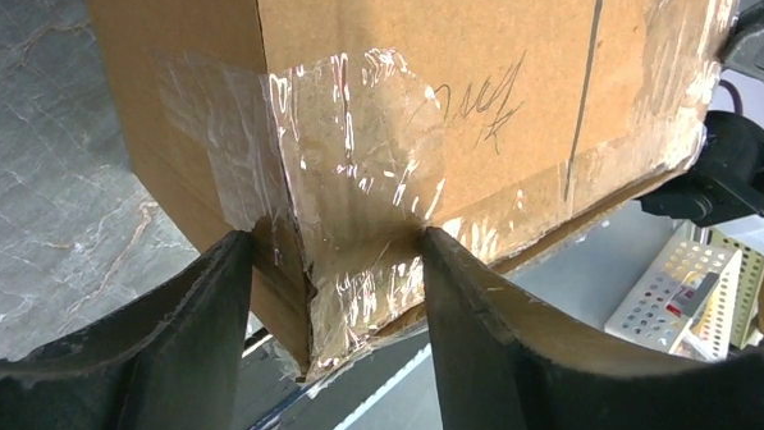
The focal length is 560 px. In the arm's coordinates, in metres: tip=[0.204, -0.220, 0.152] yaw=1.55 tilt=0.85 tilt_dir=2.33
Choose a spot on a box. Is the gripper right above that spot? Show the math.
Box: pixel (407, 53)
Where the gripper would land: (335, 239)
Gap right in the picture ≈ 0.007 m
Gap up in the picture ≈ 0.050 m
Picture right, in the arm's axes = (cos(yaw), sin(yaw)) = (cos(1.55), sin(1.55)) = (0.021, 1.000)
Picture up, in the arm's axes = (-sin(yaw), cos(yaw)) = (-1.000, 0.021)
Move = gap right · picture right + gap up · picture up = 0.007 · (0.021, 1.000) + 0.050 · (-1.000, 0.021) = (-0.050, 0.008) m
Target = tip + move = (0.204, -0.220) + (-0.050, 0.008) = (0.154, -0.212) m
Length of the move = √((-0.050)² + 0.008²) = 0.051 m
Lined up (within 0.02 m)? 0.051 ≥ 0.02, so no
